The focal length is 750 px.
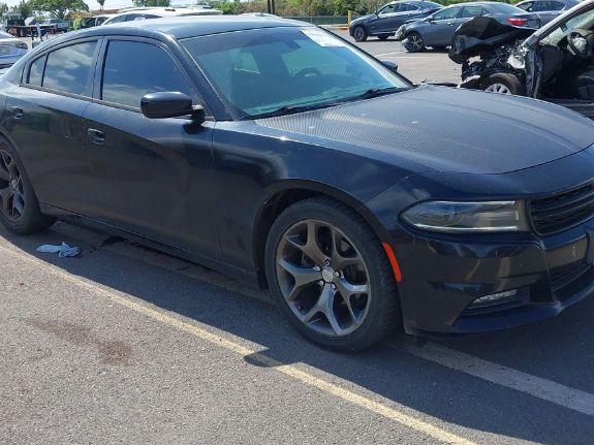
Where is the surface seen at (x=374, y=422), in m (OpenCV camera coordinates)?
(0.32, 0.84, 3.18)

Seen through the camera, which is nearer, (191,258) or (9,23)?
(191,258)

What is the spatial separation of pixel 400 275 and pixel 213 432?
1063mm

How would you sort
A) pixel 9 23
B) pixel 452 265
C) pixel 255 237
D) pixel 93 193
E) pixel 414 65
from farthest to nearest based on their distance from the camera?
pixel 9 23, pixel 414 65, pixel 93 193, pixel 255 237, pixel 452 265

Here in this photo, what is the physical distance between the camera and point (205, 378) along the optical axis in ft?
11.8

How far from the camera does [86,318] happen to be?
14.4 feet

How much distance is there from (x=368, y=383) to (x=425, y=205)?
867 millimetres

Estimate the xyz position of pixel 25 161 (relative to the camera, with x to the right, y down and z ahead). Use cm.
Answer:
(-200, -45, 550)

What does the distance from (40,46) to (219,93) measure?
6.94 ft

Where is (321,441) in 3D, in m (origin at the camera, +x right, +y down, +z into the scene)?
(0.10, 0.89, 3.06)

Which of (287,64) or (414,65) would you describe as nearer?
(287,64)

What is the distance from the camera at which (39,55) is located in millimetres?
5563

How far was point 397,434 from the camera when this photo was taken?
309 cm

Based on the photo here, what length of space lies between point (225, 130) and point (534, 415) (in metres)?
2.08

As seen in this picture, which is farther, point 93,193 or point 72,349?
point 93,193

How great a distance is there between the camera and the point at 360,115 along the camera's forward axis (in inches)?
158

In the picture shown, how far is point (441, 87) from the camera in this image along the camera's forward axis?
4.91 metres

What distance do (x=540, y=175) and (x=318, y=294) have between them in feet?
4.07

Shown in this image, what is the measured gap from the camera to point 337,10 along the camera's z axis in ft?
198

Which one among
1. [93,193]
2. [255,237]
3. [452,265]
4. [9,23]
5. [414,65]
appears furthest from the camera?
[9,23]

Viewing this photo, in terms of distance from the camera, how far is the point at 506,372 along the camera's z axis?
3.52 metres

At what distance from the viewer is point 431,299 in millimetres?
3357

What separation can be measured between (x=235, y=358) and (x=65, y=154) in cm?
212
